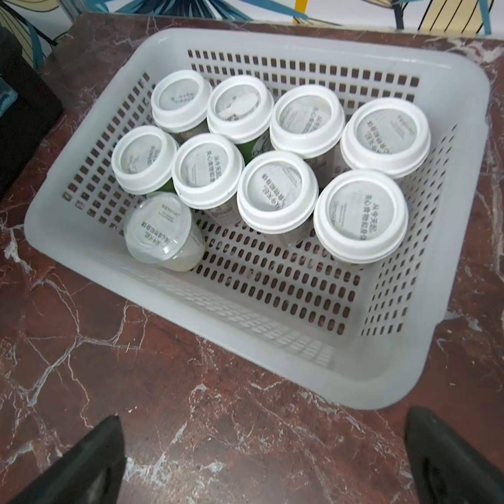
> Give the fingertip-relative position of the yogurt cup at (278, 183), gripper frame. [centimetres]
right by 1.1; up by 2.5; forward by 19.9
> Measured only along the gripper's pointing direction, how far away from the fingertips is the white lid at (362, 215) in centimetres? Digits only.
16.3
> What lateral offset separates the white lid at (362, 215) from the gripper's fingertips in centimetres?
right by 7.8
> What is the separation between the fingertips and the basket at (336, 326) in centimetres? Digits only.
19.6
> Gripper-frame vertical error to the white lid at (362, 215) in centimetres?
up by 0.9
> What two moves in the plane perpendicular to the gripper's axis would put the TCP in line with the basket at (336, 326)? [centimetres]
right by 6.7; down by 9.2
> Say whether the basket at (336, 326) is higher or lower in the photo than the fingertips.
higher
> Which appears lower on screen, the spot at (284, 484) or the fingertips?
the spot at (284, 484)
